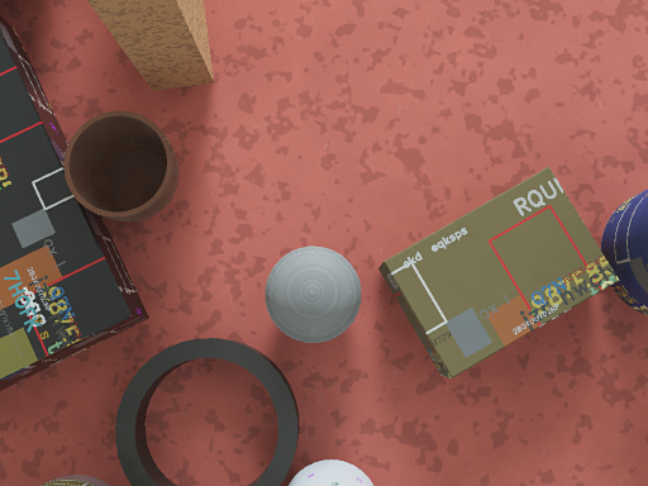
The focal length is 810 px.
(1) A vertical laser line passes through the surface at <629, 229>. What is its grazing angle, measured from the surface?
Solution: 0°.
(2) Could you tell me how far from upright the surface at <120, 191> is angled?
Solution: 90°.
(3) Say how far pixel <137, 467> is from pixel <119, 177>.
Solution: 16.1 cm.
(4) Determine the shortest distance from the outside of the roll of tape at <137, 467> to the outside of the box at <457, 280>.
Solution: 7.6 cm.
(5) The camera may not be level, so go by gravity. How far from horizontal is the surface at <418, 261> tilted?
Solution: 0°.
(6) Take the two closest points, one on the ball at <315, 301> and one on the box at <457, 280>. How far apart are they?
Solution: 1.4 cm.
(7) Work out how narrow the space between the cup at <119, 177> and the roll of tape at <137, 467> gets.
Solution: 6.9 cm.
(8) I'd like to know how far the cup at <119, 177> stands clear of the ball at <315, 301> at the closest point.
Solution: 6.7 cm.
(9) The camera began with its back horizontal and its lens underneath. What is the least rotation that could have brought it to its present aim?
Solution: 7°.
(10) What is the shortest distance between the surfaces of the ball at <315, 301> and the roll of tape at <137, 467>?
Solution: 1.7 cm.
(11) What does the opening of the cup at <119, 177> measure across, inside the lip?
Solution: 5.1 cm.
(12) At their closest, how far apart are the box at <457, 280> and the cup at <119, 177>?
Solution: 11.8 cm.
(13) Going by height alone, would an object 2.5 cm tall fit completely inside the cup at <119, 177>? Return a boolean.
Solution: True
